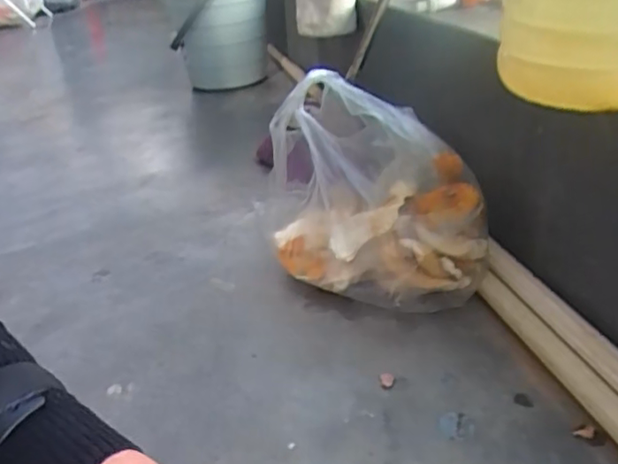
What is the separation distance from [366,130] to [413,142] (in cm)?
5.5

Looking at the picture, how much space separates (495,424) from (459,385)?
0.177ft

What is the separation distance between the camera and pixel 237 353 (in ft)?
2.067

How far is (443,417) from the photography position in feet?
1.774

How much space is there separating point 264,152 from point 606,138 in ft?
2.215

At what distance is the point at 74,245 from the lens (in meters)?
0.858

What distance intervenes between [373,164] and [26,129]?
104.3cm

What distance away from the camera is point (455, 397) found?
1.840 feet

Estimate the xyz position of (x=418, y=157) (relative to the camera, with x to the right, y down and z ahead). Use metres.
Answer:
(0.127, -0.087, 0.680)

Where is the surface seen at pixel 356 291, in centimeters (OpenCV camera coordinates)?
(5.5, 6.9, 67.4)

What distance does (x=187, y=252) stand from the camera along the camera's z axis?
825 mm

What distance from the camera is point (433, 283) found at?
658 millimetres

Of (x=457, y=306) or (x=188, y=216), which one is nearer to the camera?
(x=457, y=306)

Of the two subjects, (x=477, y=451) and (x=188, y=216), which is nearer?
(x=477, y=451)

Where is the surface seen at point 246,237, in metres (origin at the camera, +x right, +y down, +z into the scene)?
(-0.093, 0.008, 0.857)

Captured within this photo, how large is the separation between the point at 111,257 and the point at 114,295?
0.092m

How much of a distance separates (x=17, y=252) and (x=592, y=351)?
2.445 ft

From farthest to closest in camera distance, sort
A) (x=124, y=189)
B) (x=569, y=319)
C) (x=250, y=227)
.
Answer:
(x=124, y=189)
(x=250, y=227)
(x=569, y=319)

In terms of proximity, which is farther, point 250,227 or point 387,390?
point 250,227

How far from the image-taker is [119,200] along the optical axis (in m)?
0.984

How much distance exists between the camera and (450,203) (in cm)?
67.1

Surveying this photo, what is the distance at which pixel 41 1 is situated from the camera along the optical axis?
211.6cm

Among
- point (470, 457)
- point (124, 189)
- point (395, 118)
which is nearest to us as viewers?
point (470, 457)
